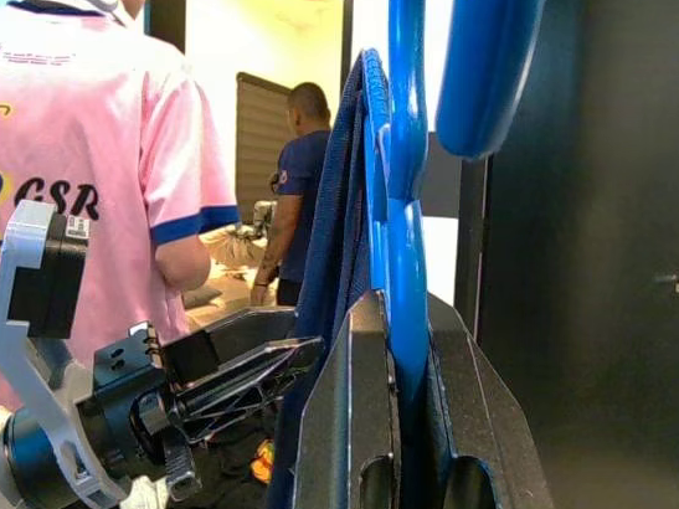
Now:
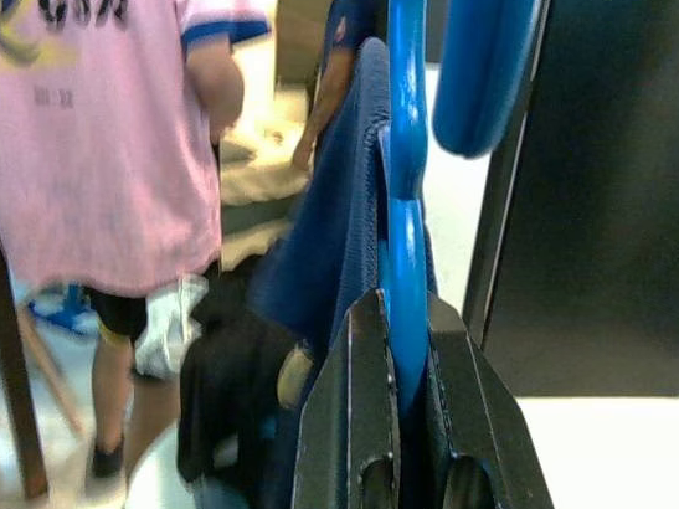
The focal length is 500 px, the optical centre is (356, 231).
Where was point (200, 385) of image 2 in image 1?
out of view
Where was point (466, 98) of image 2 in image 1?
on the gripper
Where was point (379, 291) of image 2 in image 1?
on the gripper
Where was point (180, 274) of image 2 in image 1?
hidden
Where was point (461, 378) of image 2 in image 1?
on the gripper
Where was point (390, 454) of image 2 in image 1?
on the gripper
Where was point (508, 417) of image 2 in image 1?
on the gripper
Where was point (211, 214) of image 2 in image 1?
hidden
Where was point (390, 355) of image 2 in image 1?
on the gripper
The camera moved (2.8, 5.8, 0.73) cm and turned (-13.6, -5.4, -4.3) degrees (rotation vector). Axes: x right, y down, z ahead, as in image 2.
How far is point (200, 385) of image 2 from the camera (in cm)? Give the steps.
Same point in image 1: out of view, so can't triangulate
Depth: about 54.5 cm
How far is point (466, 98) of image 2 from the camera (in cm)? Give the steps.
Same point in image 1: it moves with the camera, so can't triangulate
Depth: about 6.9 cm
